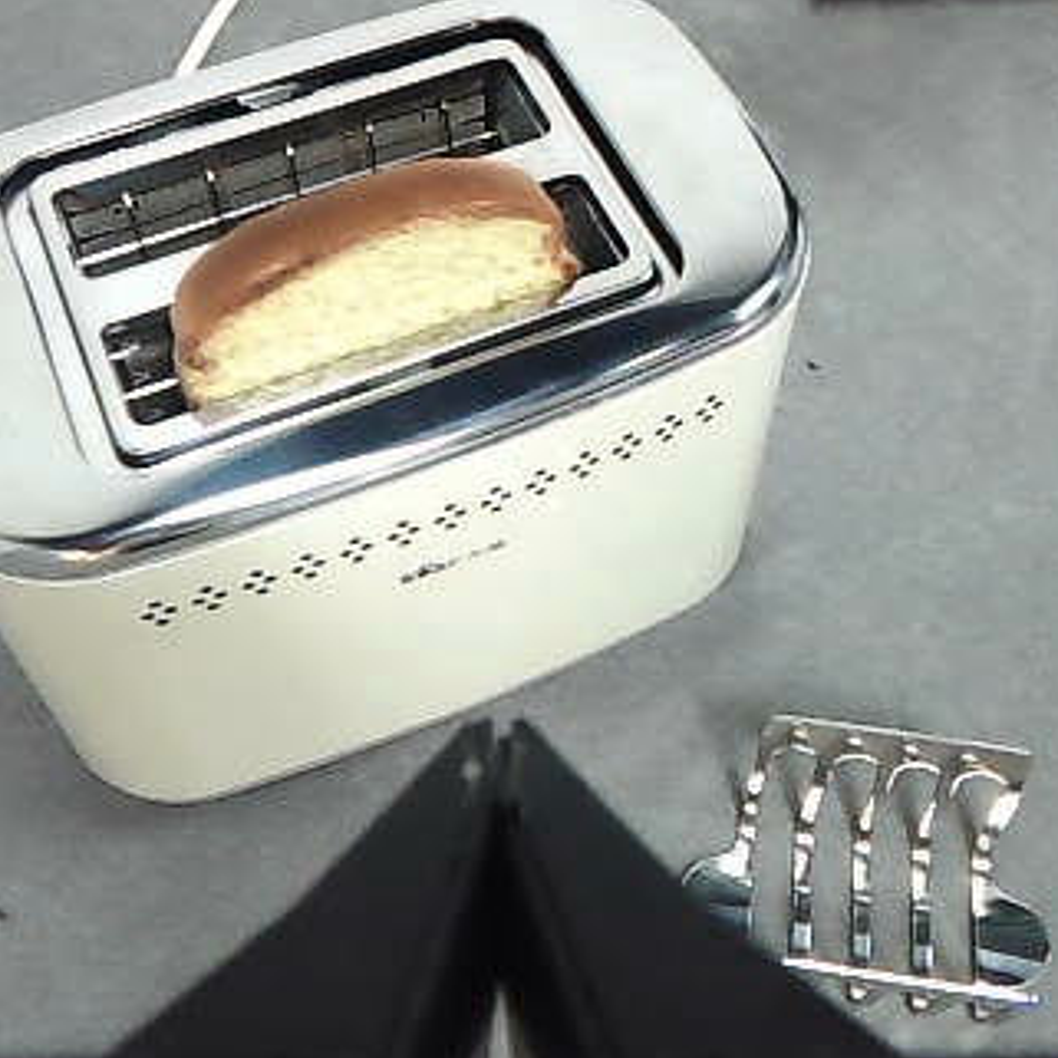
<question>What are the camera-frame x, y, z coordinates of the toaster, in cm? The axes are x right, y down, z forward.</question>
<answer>-6.3, 3.3, 38.3</answer>
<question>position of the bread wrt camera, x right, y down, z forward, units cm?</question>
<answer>-2.7, -5.1, 37.4</answer>
